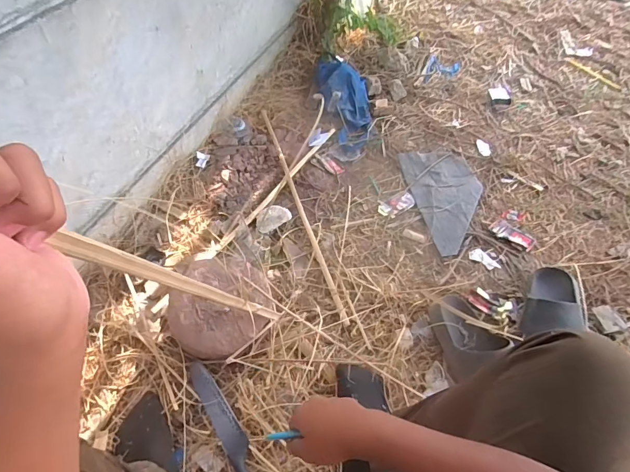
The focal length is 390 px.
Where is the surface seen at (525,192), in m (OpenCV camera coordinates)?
(0.581, -0.119, 1.114)

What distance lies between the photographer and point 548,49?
1.56 metres

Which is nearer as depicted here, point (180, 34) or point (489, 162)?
point (180, 34)

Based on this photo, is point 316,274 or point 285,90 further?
point 285,90

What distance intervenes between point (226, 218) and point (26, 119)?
0.49 metres

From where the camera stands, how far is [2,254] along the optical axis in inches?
5.73

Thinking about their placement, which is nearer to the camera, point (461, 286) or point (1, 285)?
point (1, 285)

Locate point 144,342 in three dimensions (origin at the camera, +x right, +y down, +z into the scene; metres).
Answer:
(-0.358, 0.225, 0.790)

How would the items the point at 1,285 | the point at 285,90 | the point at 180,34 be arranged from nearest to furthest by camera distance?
the point at 1,285 < the point at 180,34 < the point at 285,90

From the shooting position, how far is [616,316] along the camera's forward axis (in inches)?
33.14

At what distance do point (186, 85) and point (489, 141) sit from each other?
919 mm

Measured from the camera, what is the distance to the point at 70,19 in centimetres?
63.5

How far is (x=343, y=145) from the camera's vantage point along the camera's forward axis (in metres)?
1.23

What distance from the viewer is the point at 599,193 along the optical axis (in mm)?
1090

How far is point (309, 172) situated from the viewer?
1.16 metres

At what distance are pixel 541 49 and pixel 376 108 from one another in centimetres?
76.3

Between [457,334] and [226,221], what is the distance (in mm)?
601

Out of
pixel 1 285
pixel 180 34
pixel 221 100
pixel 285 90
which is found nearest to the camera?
pixel 1 285

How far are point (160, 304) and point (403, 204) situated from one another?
688 millimetres

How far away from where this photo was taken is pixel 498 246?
3.285 ft

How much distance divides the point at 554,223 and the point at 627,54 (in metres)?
0.93

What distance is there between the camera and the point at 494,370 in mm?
460

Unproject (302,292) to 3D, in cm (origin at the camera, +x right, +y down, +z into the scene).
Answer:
(-3.1, 13.6, 92.4)
